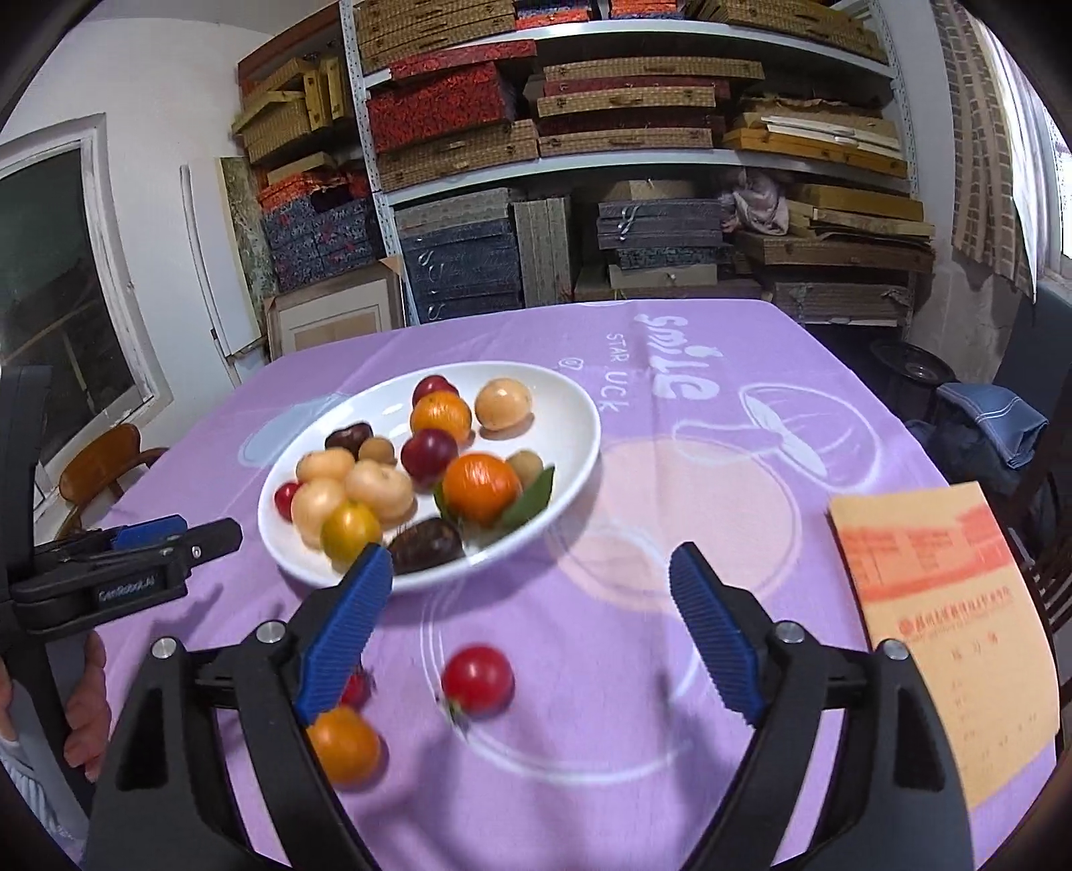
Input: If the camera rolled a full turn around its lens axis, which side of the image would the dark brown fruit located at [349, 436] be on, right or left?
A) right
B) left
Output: B) left
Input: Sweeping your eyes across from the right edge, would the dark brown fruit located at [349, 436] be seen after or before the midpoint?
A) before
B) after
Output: B) after
